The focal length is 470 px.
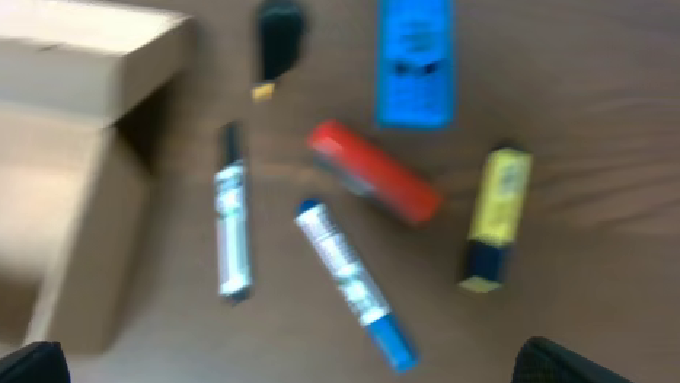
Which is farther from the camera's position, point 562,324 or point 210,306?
point 562,324

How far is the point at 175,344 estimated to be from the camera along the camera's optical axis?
12.77 inches

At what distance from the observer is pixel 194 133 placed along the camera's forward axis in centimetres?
37.7

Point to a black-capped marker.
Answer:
(233, 226)

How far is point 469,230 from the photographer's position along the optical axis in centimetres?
37.6

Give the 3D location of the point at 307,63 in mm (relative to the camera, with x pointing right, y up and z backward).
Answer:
(-29, 110, -408)

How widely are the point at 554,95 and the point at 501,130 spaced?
0.195ft

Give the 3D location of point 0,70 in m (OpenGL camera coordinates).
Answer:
(-0.242, 0.087, -0.312)

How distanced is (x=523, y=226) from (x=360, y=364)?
0.543ft

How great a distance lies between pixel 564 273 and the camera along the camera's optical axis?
37.4cm

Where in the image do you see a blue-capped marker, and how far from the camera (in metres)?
(351, 280), 0.340 metres

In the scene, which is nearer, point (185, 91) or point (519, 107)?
point (185, 91)

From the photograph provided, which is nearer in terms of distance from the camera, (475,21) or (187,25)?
(187,25)

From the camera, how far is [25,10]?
1.198ft

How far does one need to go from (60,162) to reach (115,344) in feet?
0.454

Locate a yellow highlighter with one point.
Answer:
[492, 219]

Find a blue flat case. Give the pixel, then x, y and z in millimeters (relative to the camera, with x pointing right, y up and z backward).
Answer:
(417, 32), at (61, 129, -397)

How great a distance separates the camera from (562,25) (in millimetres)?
448

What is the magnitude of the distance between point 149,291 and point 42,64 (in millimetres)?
190

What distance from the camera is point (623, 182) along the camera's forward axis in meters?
0.404

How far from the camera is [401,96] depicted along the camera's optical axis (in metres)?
0.390

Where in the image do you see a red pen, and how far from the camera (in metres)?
[373,172], 0.346 metres
